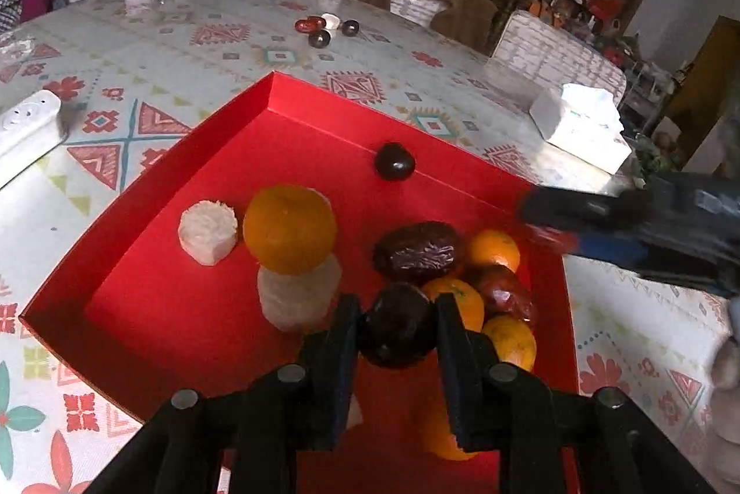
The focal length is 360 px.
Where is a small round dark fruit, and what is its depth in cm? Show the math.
Pixel: (394, 163)
Opposite edges: (379, 149), (408, 177)
Size in pixels = √((408 − 379)² + (177 − 149)²) = 40 px
True size ≈ 2.7 cm
Depth = focal length × true size ÷ size in pixels = 360 × 2.7 ÷ 40 = 24.3 cm
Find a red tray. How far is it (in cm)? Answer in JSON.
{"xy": [148, 323], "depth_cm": 12.2}
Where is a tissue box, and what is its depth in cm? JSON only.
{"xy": [566, 129], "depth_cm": 41.3}
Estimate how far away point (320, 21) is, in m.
0.43
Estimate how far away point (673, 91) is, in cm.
287.7
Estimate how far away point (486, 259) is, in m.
0.20
